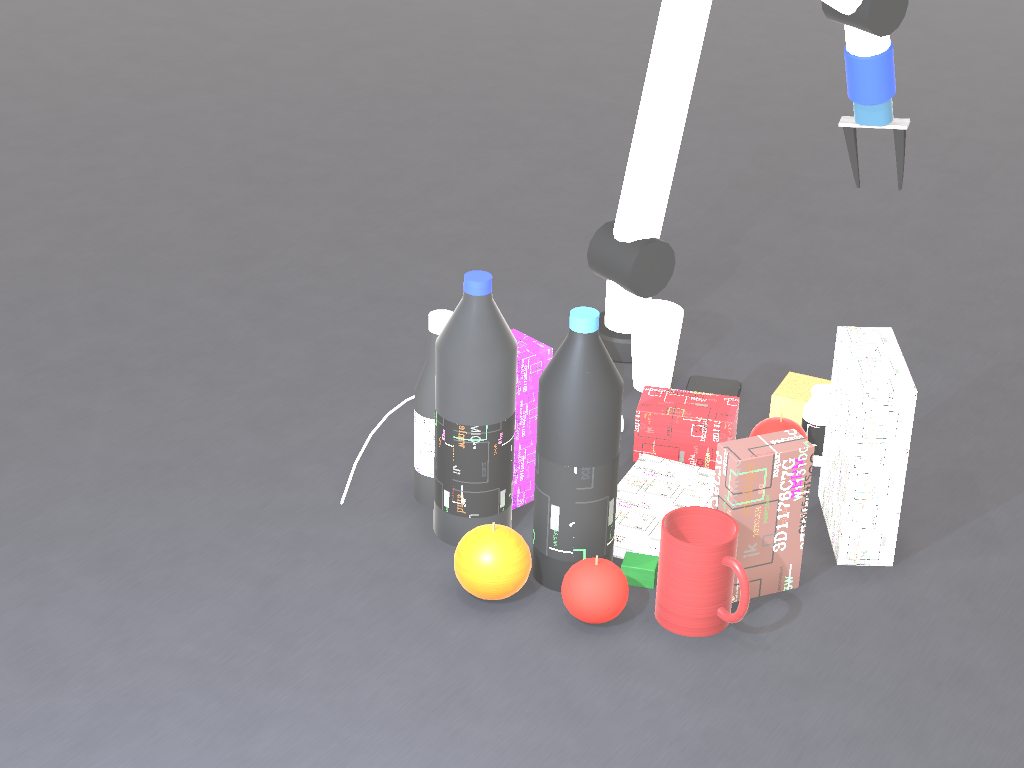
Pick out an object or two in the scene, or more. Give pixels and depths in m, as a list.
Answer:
- bottle (576, 453): 1.955 m
- mug (699, 572): 1.931 m

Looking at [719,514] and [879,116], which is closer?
[719,514]

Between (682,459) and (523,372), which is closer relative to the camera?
(523,372)

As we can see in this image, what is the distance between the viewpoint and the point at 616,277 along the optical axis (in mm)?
2486

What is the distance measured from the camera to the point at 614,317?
2.525 meters

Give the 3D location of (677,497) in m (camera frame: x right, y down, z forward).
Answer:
(0.191, 0.131, 2.190)

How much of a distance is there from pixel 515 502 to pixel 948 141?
4.924 feet

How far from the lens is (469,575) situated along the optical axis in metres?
1.982

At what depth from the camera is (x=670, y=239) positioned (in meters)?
2.911

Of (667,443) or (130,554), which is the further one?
(667,443)

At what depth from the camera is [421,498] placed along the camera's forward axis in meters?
2.186

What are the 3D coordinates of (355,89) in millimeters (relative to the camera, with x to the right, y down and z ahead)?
(-289, -543, 3505)

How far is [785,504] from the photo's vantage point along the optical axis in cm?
199.4

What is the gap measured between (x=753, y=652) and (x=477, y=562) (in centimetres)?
29.9

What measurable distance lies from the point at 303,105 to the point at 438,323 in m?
1.425

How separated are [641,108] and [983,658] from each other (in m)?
0.859

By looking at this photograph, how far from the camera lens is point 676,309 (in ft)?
8.007

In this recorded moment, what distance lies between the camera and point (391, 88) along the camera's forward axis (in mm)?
3516
